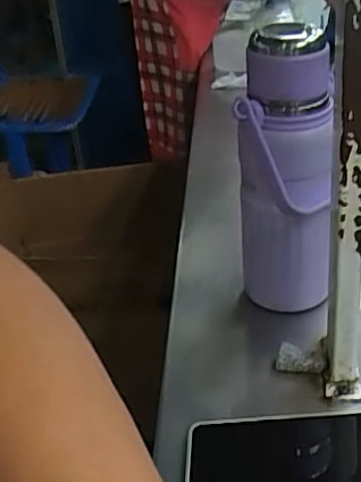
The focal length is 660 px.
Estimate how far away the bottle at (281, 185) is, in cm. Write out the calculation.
Endpoints: (281, 21), (281, 313)
Physical size ≈ 26.1 cm
Size in pixels = 313 - 21 = 292 px
Depth = focal length * physical size / size in pixels = 660 * 26.1 / 292 = 59.0 cm
